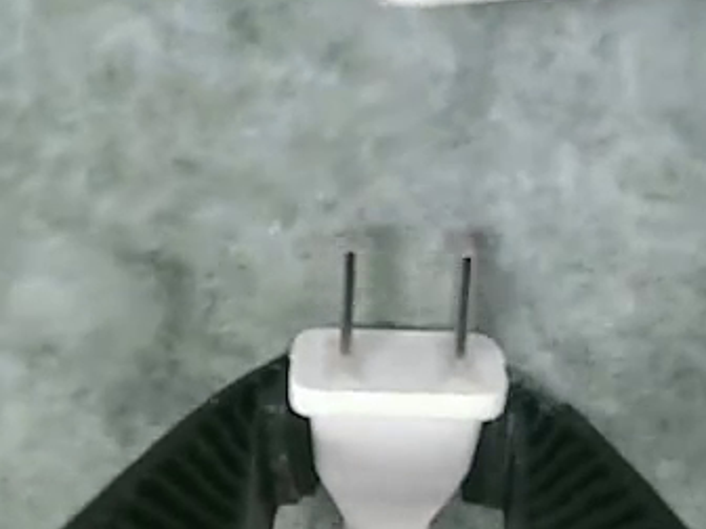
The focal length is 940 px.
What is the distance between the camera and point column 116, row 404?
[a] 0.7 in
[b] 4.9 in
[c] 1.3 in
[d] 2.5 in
b
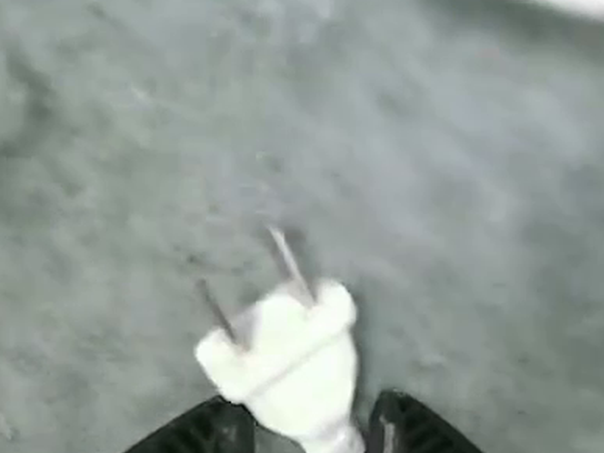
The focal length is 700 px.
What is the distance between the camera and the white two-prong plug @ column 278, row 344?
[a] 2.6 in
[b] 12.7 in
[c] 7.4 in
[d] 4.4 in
d
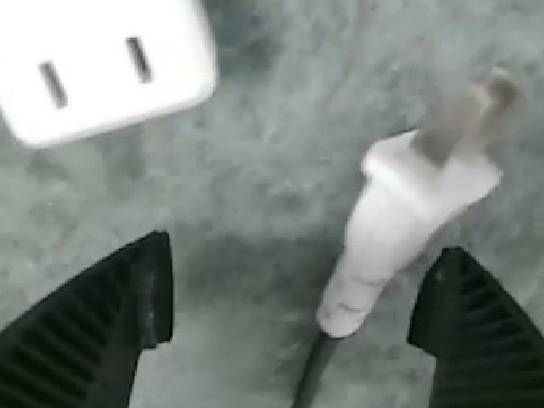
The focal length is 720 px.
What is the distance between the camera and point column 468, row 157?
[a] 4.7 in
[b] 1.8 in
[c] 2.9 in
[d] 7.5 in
a
